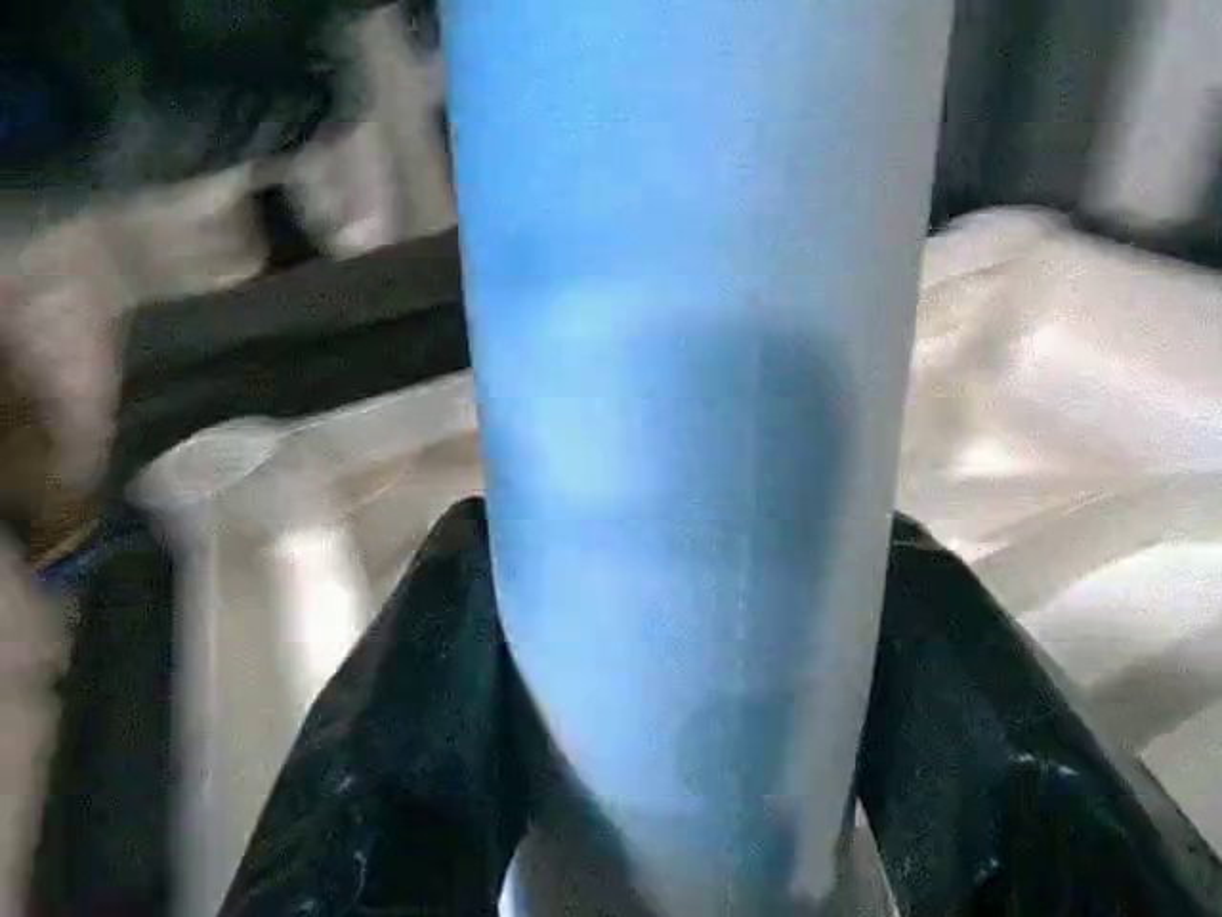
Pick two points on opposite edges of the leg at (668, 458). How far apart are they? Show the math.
Actual size ≈ 3.9 cm
Edges: (482, 458), (896, 458)
Size in the image = 896 - 482 = 414 px
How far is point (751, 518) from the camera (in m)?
0.065
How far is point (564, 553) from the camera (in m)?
0.069
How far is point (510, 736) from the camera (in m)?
0.081
